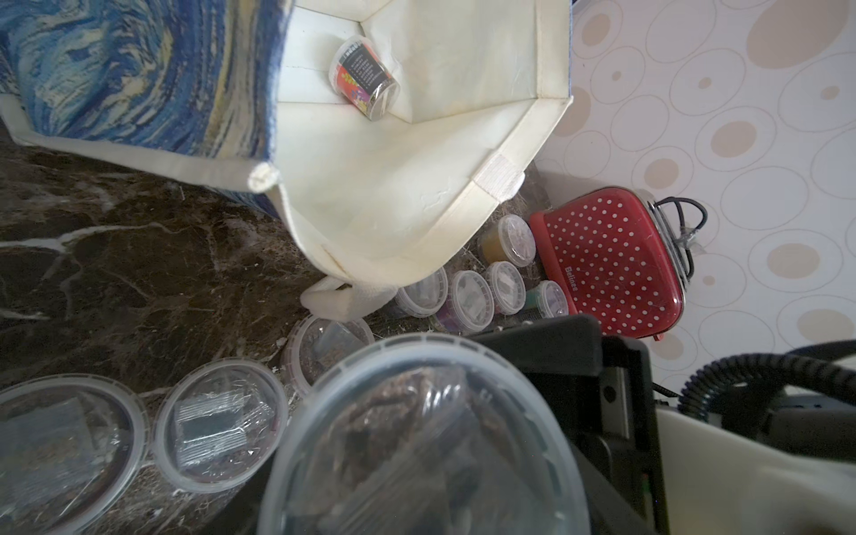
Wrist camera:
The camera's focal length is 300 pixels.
**Question:** What width must the gripper clear to close on the tipped jar at [365, 79]? Tell me briefly.
**Answer:** Width-wise, the tipped jar at [365, 79] comes in at 63 millimeters.

**Question:** Distance of the tipped jar at [365, 79] from the lens? Tell me briefly.
**Answer:** Looking through the camera, the tipped jar at [365, 79] is about 357 millimeters away.

